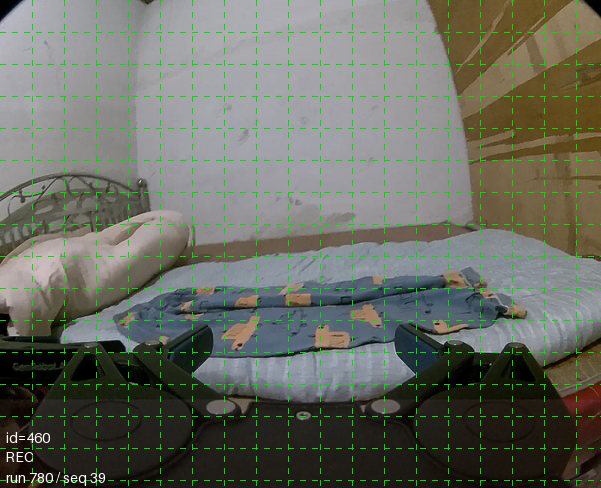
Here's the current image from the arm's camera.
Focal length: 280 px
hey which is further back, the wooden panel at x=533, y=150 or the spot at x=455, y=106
spot at x=455, y=106
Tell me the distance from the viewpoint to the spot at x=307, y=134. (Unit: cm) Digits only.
161.9
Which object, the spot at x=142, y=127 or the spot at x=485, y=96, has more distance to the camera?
spot at x=142, y=127
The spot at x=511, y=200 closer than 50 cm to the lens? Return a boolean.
false
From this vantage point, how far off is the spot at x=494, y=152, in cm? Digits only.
105.3
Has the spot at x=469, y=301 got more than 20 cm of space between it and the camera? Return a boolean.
true
